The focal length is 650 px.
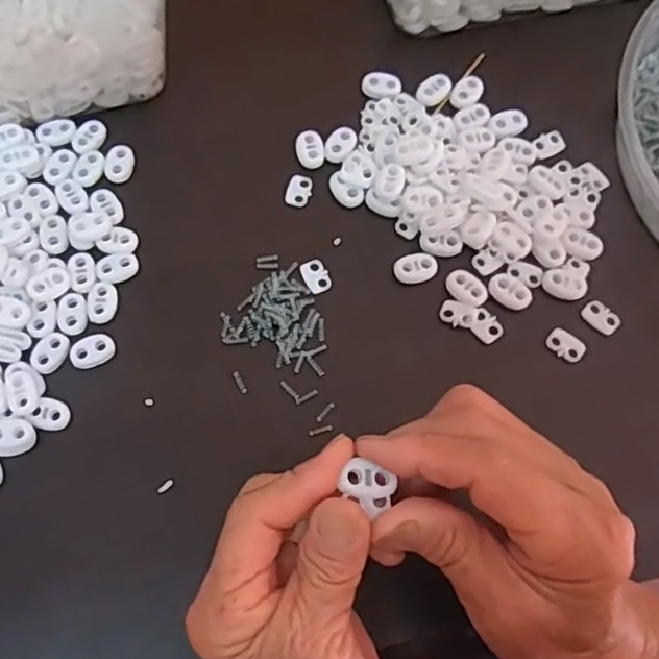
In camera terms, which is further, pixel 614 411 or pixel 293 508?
pixel 614 411

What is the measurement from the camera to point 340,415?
32.5cm

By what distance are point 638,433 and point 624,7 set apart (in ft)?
0.899

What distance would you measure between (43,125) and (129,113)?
0.163ft

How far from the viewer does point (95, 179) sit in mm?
357

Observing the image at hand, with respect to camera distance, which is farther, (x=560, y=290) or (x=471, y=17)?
(x=471, y=17)

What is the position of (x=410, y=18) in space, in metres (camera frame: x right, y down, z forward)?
(0.046, -0.183, 0.404)

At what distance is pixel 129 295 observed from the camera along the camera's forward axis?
13.22 inches

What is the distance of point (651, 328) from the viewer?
0.361 meters

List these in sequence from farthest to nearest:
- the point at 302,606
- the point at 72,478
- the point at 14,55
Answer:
the point at 14,55, the point at 72,478, the point at 302,606

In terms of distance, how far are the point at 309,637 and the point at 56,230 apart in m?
0.247

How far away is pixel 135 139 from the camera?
371mm

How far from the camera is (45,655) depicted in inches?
10.94

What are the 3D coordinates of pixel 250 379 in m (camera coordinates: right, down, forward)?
(-0.041, 0.026, 0.328)

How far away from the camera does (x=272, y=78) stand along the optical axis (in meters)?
0.403

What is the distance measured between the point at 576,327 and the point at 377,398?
11.2cm

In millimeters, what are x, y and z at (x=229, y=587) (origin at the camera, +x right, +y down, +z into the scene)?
(-35, 90, 219)

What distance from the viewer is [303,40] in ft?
1.361

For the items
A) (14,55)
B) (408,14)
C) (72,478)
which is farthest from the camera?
(408,14)

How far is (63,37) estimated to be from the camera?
0.349m

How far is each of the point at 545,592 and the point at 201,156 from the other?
11.07 inches

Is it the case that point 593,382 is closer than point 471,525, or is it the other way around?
point 471,525
